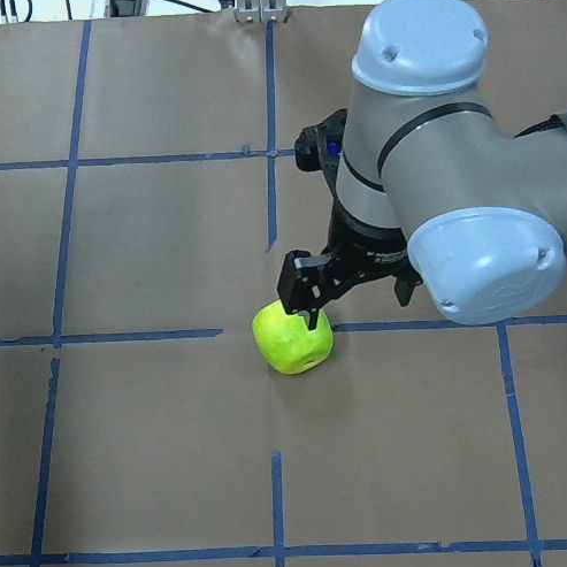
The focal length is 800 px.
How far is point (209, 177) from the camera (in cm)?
97.6
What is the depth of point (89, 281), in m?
0.922
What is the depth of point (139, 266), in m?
0.925
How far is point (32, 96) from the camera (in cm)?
104.3
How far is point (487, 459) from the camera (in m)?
0.812
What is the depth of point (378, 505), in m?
0.799
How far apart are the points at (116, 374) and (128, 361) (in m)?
0.019
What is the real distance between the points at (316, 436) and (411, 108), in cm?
43.2
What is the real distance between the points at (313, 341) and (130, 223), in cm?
28.9
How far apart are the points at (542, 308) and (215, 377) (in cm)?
36.3
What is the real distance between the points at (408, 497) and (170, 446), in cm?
24.8
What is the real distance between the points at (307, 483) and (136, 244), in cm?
34.8
